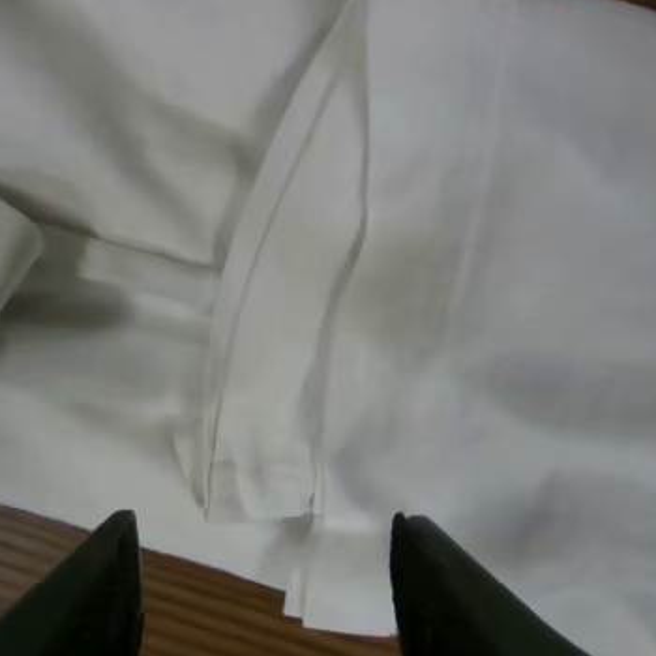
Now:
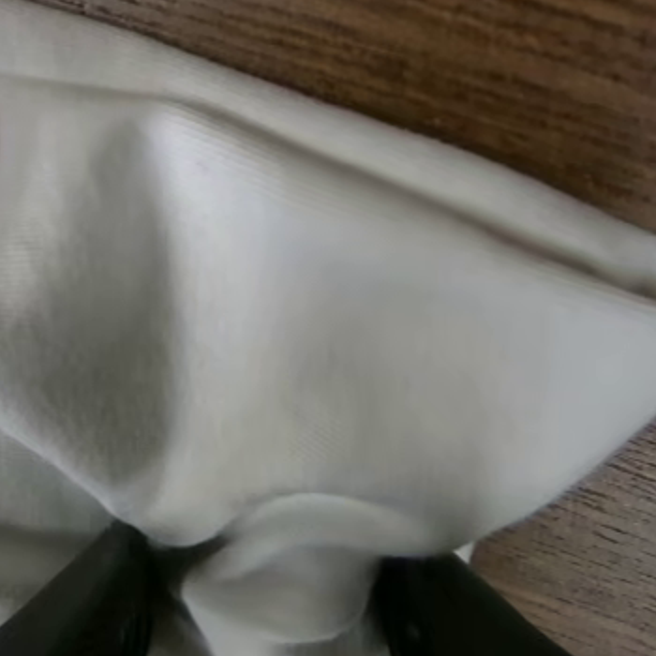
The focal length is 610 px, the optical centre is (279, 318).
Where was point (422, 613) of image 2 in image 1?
on the gripper
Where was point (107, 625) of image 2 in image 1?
on the gripper
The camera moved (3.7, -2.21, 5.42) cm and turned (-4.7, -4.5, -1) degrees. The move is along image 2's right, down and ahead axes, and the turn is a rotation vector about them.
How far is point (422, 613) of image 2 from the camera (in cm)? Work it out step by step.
In image 1: it moves with the camera, so can't triangulate
Depth by eye: about 7.0 cm
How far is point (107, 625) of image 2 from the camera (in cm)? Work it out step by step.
In image 1: it moves with the camera, so can't triangulate
Depth by eye: about 6.9 cm
